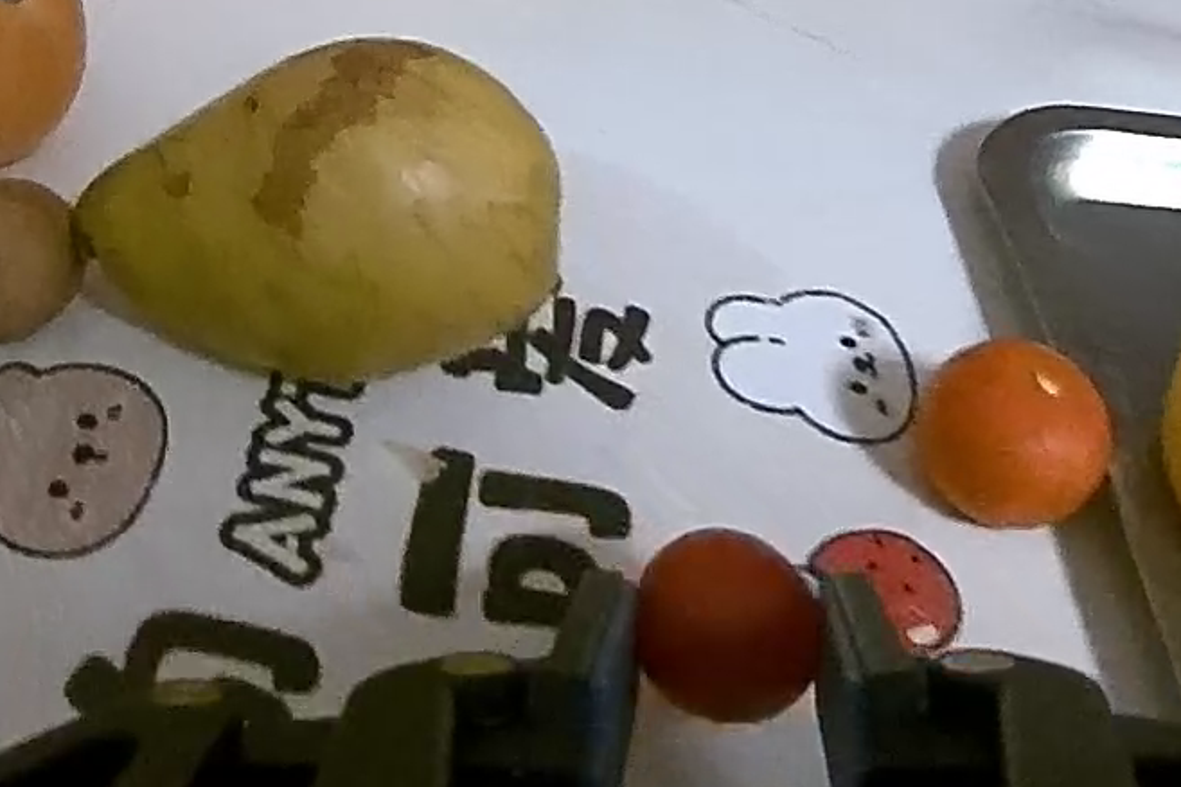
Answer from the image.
Operator: Suppose the pear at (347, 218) and the red fruit at (727, 624) swapped spots. In the image, which side of the pear would the red fruit at (727, 624) then be on: left or right?
A. right
B. left
Robot: B. left
Operator: Pushing the pear from its left side in the image, would it travel toward the middle or the edge of the photo?
A. the middle
B. the edge
Robot: A. the middle
Operator: With y growing downward, would a filter keeping objects whose y is smaller than the y of the pear keep the red fruit at (727, 624)?
A. yes
B. no
Robot: B. no
Operator: Scanning this photo from bottom to top, which do you reach first, the red fruit at (727, 624) or the pear?
A. the red fruit
B. the pear
Robot: A. the red fruit
